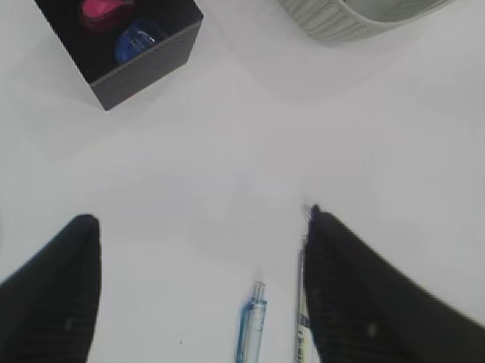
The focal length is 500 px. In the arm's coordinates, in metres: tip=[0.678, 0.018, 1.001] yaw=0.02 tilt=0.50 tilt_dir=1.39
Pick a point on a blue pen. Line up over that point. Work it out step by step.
Blue pen: pixel (252, 316)
Going straight down, the gripper lands at: (161, 200)
Gap right in the image ~ 0.065 m
Gap up in the image ~ -0.079 m
Image right, in the arm's axes = (cos(yaw), sin(yaw)) = (cos(0.02), sin(0.02)) = (1.000, 0.020)
Image up, in the arm's axes = (-sin(yaw), cos(yaw)) = (-0.020, 1.000)
Move = gap right * image right + gap up * image up = 0.065 * (1.000, 0.020) + (-0.079) * (-0.020, 1.000) = (0.067, -0.078) m
New position = tip + move = (0.678, 0.018) + (0.067, -0.078) = (0.745, -0.060) m
Distance to move = sqrt(0.067**2 + (-0.078)**2) = 0.103 m
Lined up already (within 0.02 m)? 0.103 >= 0.02, so no
